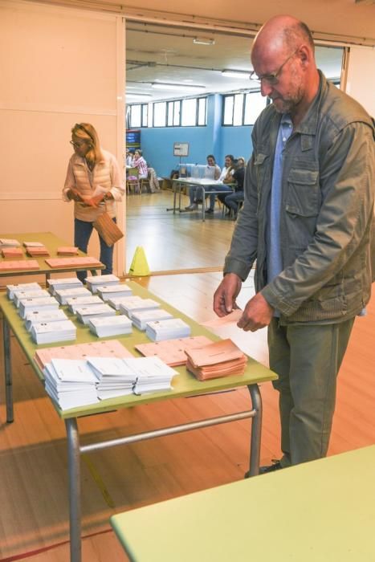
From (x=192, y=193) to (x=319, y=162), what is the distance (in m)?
10.8

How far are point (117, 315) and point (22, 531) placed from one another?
0.87m

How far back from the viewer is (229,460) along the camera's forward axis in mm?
2557

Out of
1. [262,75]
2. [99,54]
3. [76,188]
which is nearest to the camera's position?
[262,75]

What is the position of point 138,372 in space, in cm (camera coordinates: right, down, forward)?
(-15, 27, 167)

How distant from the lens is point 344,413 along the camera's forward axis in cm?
305

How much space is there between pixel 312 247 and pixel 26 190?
14.4 feet

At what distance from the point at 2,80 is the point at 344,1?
372cm

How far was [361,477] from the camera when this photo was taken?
1142mm

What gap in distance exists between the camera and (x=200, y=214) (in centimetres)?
1173

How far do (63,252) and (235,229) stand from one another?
1872mm

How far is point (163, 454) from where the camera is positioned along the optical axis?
2600 millimetres

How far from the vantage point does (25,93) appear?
5289 millimetres

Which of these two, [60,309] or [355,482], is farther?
[60,309]

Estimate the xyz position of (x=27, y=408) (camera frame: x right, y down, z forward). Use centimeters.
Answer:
(-87, 69, 303)

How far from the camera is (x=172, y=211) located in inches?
480

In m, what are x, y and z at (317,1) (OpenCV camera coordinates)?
(1.40, -3.01, 5.99)

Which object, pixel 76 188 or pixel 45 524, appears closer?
pixel 45 524

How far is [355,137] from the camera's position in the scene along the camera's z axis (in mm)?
1593

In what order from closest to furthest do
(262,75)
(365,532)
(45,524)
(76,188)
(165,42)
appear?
(365,532)
(262,75)
(45,524)
(76,188)
(165,42)

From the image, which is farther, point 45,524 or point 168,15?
point 168,15

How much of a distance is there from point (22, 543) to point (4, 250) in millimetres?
2055

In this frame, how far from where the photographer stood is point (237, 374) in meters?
1.78
